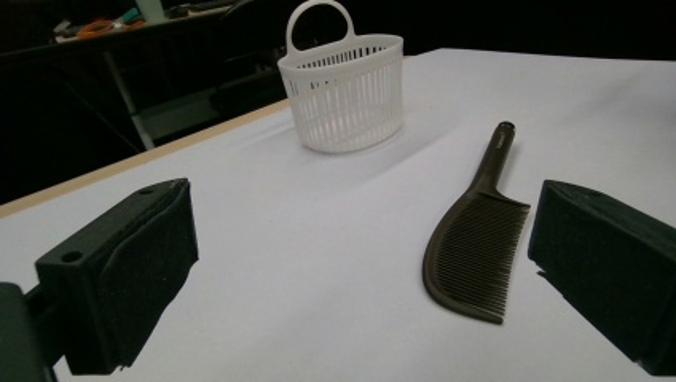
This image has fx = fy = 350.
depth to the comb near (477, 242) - 22.4 centimeters
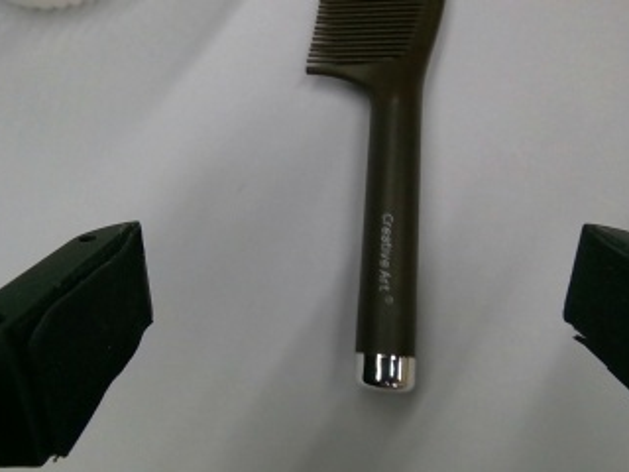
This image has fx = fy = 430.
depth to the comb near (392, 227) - 14.0 centimeters
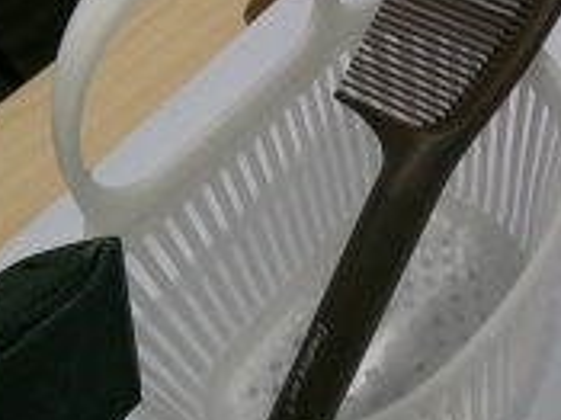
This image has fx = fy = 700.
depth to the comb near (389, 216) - 18.8 centimeters
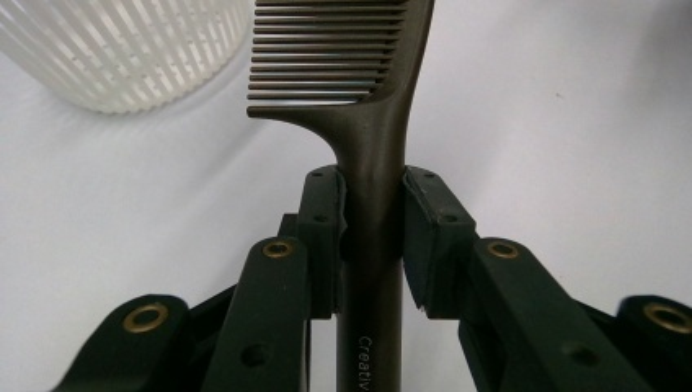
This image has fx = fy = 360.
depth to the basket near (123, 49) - 15.7 centimeters
